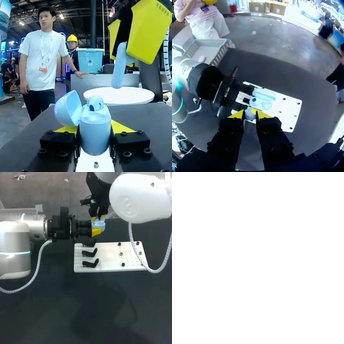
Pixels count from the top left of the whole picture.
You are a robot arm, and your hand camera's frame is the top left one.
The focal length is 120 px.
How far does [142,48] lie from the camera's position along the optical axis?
63 mm

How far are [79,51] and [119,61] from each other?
1.503 m

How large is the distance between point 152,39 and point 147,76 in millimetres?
1227

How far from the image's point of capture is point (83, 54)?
59.62 inches

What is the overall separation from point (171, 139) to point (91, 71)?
1349 mm

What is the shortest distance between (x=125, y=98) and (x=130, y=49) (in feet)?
2.900

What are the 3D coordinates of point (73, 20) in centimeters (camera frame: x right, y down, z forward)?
(-74.3, -354.3, 589.0)

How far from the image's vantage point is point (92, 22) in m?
2.775

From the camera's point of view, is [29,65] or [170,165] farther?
[29,65]

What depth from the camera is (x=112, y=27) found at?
0.093 meters

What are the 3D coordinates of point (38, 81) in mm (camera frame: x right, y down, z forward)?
(-408, -34, 993)

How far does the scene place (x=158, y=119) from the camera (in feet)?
1.391

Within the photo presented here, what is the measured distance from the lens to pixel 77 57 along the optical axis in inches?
60.70

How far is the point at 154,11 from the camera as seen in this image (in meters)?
0.051

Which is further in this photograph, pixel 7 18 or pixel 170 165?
pixel 7 18

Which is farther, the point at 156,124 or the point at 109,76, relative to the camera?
the point at 109,76

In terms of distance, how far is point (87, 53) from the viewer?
4.959ft
